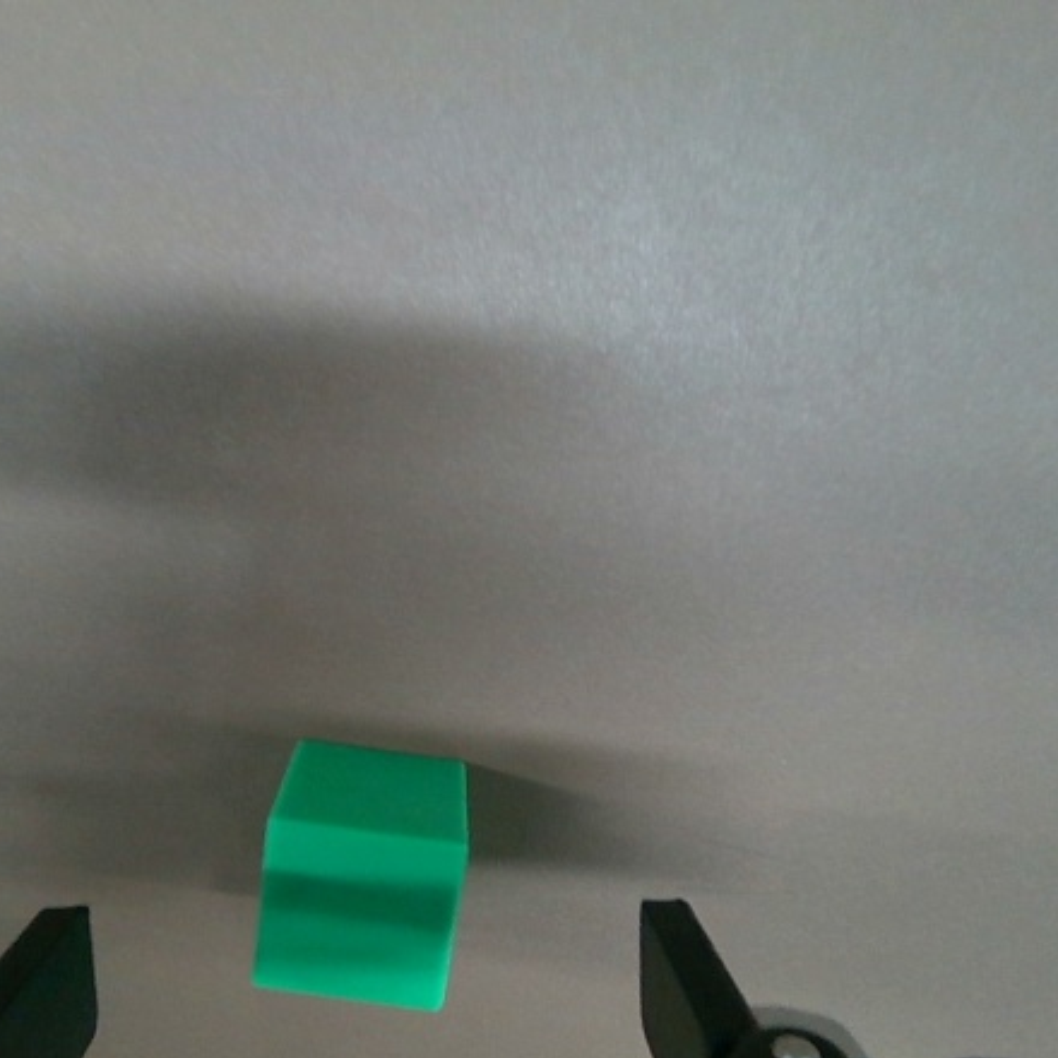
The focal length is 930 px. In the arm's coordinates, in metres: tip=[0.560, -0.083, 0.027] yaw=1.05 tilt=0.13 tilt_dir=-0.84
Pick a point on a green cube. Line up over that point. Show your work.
Green cube: at (366, 823)
Spot straight below the gripper: (368, 917)
Offset right in the image: about 0.000 m
Offset up in the image: about 0.016 m
Image right, in the arm's axes = (cos(yaw), sin(yaw)) = (cos(1.05), sin(1.05)) = (0.498, 0.867)
Image up, in the arm's axes = (-sin(yaw), cos(yaw)) = (-0.867, 0.498)
Move = offset right * image right + offset up * image up = 0.000 * (0.498, 0.867) + 0.016 * (-0.867, 0.498) = (-0.014, 0.008) m
Goal = tip + move = (0.560, -0.083) + (-0.014, 0.008) = (0.546, -0.075) m
Length of the move = sqrt((-0.014)^2 + 0.008^2) = 0.016 m
Lined up before moving (within 0.02 m)? 0.016 < 0.02, so yes
